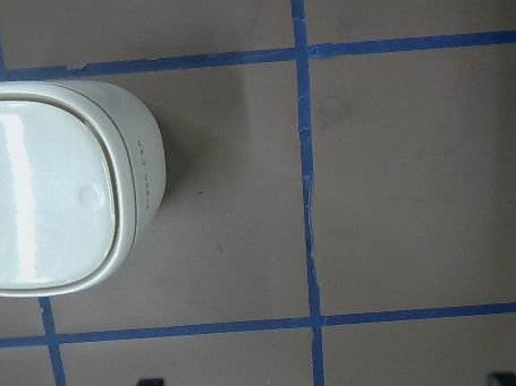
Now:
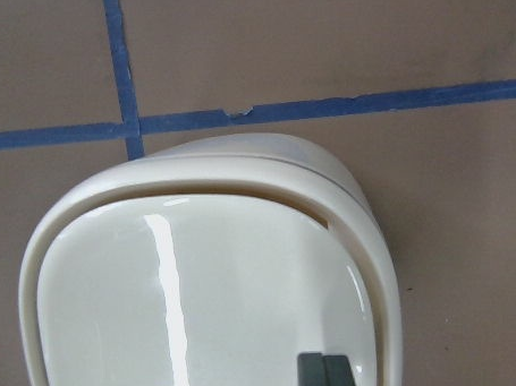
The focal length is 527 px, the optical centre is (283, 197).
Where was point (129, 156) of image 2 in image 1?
hidden
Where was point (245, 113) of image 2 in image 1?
[80, 69]
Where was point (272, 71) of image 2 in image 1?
[98, 40]
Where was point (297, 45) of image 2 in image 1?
[114, 23]
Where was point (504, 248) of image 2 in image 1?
[261, 164]
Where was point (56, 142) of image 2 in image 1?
out of view
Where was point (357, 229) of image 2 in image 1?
[96, 122]
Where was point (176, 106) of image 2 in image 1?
[32, 63]
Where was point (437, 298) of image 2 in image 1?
[219, 199]
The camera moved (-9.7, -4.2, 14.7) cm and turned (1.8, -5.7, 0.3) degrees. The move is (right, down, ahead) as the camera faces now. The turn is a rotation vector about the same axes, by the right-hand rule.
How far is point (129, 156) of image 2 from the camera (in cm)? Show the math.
Same point in image 1: hidden, so can't triangulate
Estimated depth ≈ 29.8 cm
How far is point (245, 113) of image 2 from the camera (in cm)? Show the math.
Same point in image 1: (80, 69)
Lens distortion: small
With the camera's turn undone = (80, 69) rotated by (-1.8, 5.7, -0.3) degrees = (139, 91)
Parallax in x = 139 − 245 = -106 px
Pixels from centre = 139 − 283 = -144 px
Depth = (focal length × move right − pixels from centre × move ahead) ÷ parallax = (527 × (-9.7) − (-144) × 14.7) ÷ (-106) = (-5111.9 − (-2116.8)) ÷ (-106) = -2995.1 ÷ (-106) = 28.3 cm
